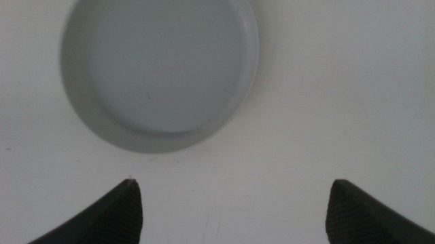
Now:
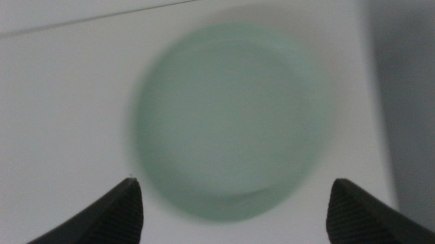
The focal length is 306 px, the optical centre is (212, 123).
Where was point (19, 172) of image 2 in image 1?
out of view
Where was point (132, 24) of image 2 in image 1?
out of view
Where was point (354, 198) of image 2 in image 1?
on the gripper
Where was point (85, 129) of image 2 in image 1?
out of view
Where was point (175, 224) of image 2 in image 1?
out of view
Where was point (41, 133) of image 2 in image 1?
out of view
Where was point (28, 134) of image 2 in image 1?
out of view
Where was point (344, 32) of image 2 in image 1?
out of view
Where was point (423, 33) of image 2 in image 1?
out of view
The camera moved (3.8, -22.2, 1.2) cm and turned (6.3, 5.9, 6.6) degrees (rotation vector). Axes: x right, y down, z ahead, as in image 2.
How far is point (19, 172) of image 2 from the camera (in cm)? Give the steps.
In image 1: out of view, so can't triangulate
Estimated depth ≈ 30.8 cm
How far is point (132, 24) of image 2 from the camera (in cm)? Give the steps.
In image 1: out of view, so can't triangulate
Estimated depth ≈ 31.9 cm
